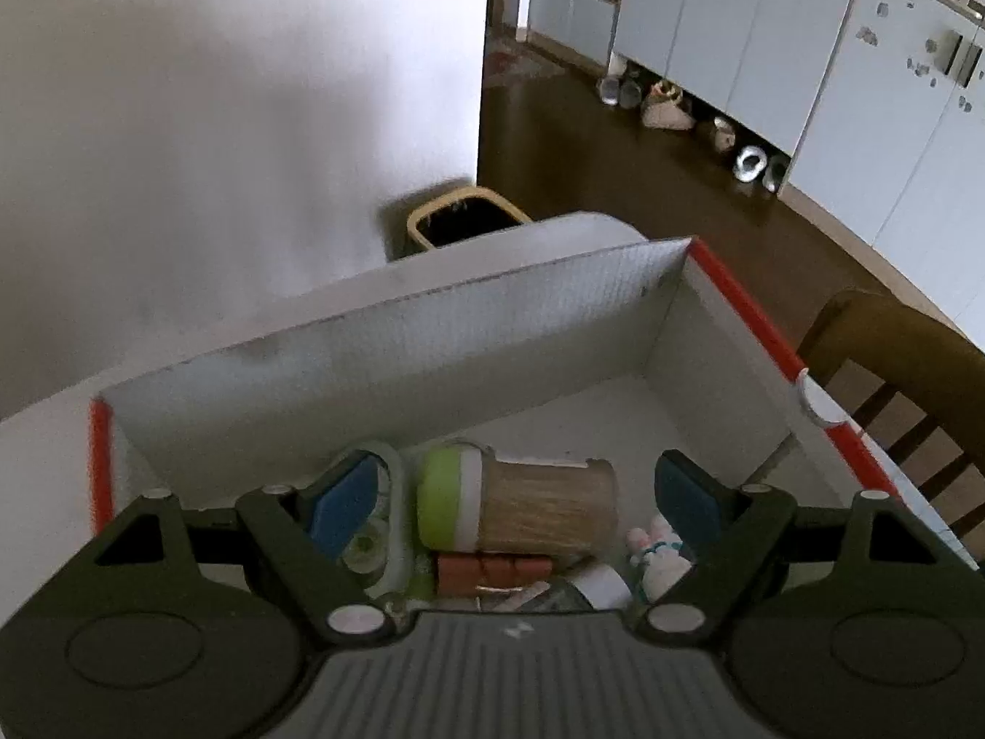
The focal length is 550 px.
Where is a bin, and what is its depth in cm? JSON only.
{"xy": [465, 215], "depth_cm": 116.9}
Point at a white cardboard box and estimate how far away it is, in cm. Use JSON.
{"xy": [407, 354], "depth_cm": 22.1}
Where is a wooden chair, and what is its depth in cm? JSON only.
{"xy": [946, 412], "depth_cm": 34.6}
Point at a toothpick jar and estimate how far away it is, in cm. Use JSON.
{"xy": [523, 503], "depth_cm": 20.7}
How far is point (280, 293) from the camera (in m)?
1.11
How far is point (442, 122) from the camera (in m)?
1.07
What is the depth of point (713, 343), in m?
0.25
